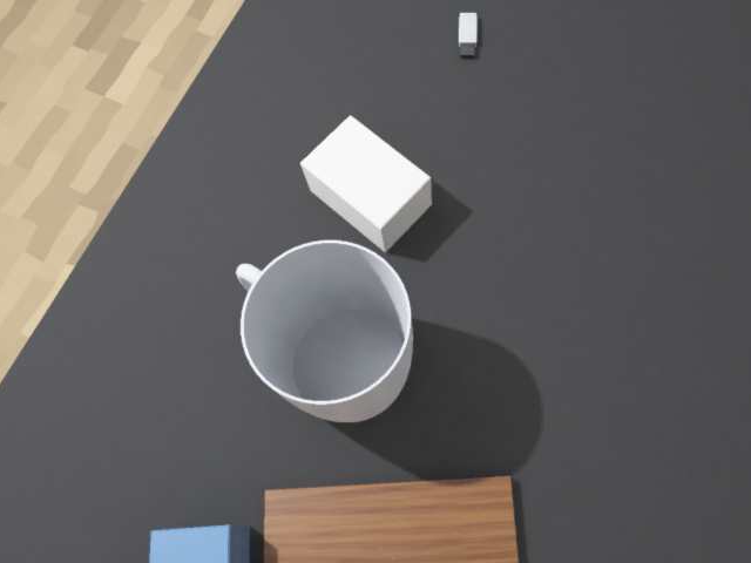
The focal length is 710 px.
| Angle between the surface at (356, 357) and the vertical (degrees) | 90 deg |
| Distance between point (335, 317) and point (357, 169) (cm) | 10.9 cm |
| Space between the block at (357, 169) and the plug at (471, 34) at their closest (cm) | 11.8 cm |
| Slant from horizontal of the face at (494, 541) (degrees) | 0 deg |
